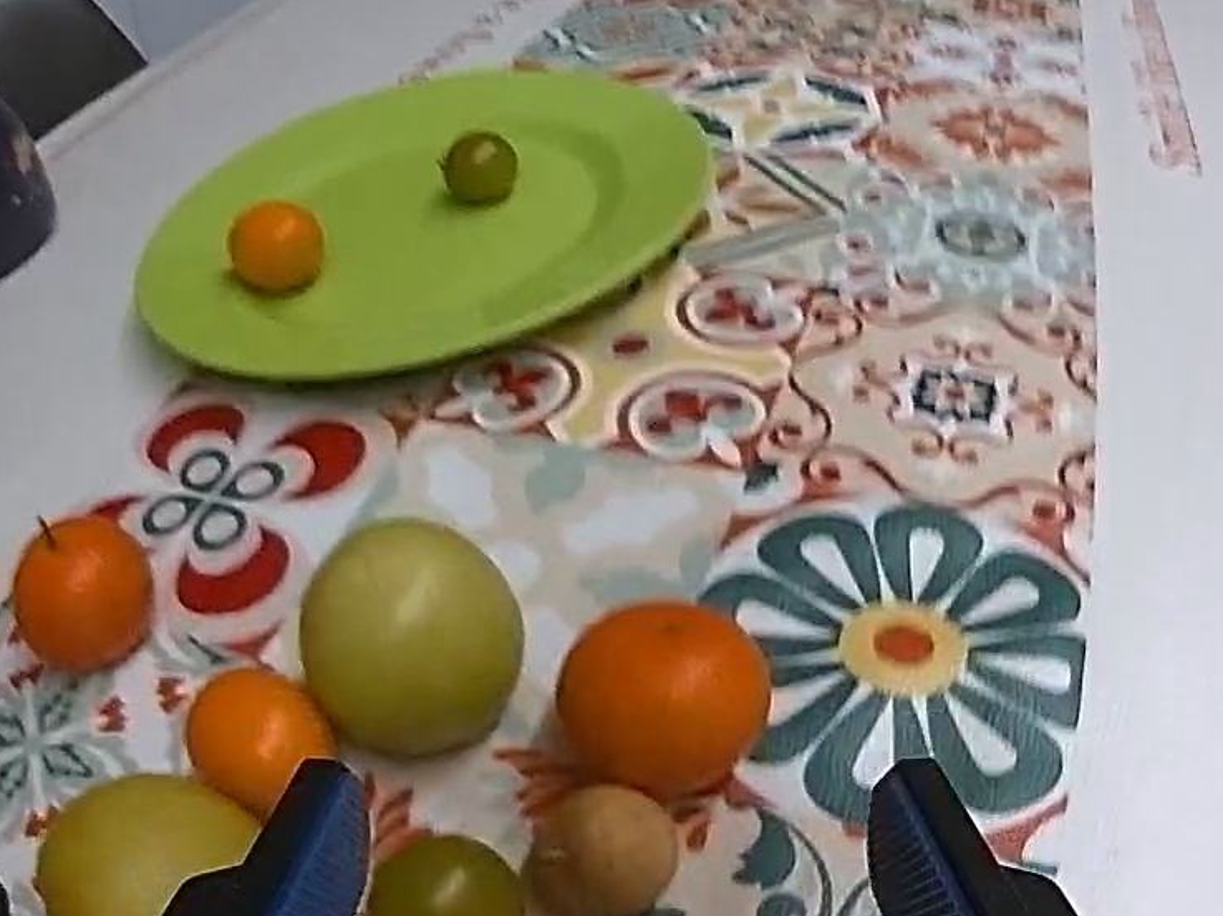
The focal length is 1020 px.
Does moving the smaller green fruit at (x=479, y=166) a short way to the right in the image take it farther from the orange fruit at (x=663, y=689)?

no

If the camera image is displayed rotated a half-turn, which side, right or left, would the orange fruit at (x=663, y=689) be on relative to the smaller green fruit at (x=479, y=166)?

left

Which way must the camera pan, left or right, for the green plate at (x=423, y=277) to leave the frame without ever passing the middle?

right

